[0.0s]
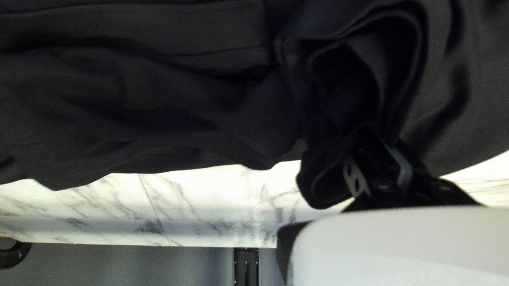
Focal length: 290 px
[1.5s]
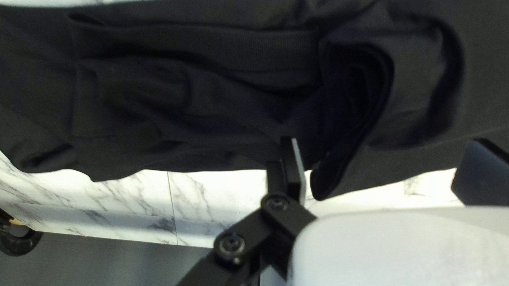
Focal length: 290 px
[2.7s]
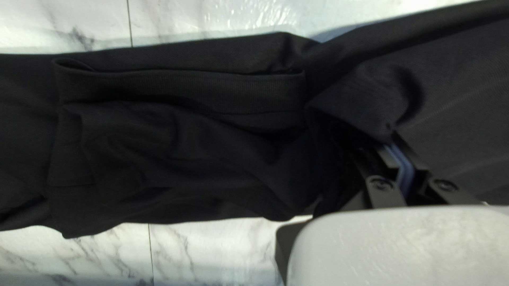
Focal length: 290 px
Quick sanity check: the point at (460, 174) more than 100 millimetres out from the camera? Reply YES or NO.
YES
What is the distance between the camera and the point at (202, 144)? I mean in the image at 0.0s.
The z-distance from the camera to the point at (202, 144) is 206 millimetres.
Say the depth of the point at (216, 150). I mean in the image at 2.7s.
Along the camera's viewing axis, the point at (216, 150) is 192 millimetres out.
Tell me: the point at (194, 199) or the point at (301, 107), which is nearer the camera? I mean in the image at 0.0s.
Between the point at (194, 199) and the point at (301, 107), the lens is nearest to the point at (301, 107).
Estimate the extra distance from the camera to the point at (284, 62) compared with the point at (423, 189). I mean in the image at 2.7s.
Depth-wise, the point at (284, 62) exceeds the point at (423, 189) by 59 millimetres.
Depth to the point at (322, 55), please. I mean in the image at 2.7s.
The point at (322, 55) is at a depth of 166 millimetres.
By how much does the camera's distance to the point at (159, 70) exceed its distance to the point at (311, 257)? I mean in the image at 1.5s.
Subtracting the depth of the point at (311, 257) from that of the point at (159, 70) gives 114 millimetres.
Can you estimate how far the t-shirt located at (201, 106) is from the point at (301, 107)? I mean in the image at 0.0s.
The distance of the point at (301, 107) from the t-shirt located at (201, 106) is about 57 millimetres.
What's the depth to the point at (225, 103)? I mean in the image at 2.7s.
The distance from the camera to the point at (225, 103) is 183 millimetres.
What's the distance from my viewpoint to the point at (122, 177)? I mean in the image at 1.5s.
From where the picture was taken, the point at (122, 177) is about 304 millimetres away.
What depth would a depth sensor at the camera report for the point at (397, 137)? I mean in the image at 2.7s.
The point at (397, 137) has a depth from the camera of 137 millimetres.
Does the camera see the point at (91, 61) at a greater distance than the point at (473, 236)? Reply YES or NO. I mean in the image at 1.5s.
YES
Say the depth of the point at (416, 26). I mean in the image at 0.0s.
The range from the camera to the point at (416, 26) is 114 millimetres.
